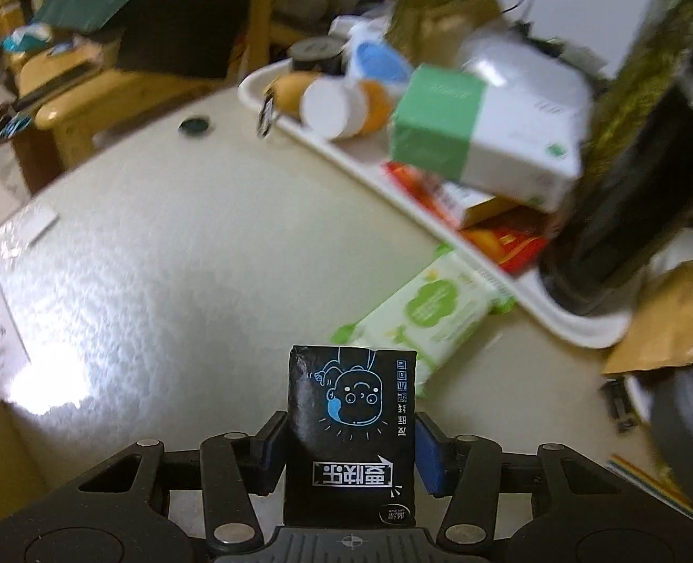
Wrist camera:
Which is further into the scene, point (535, 67) or the black tissue pack at (352, 423)? Point (535, 67)
Which is further into the scene, point (474, 393) or point (316, 362)? Point (474, 393)
What is the distance between the black tissue pack at (352, 423) and point (474, 393), measured point to point? 13.6 cm
what is distance of point (419, 286) to the camera 24.9 cm
How far off is point (350, 322) from whoever took this picture? 25.1 cm
i need the depth for point (499, 414) 22.8 cm
Estimate how far from the lens point (442, 128) is. 24.6 cm
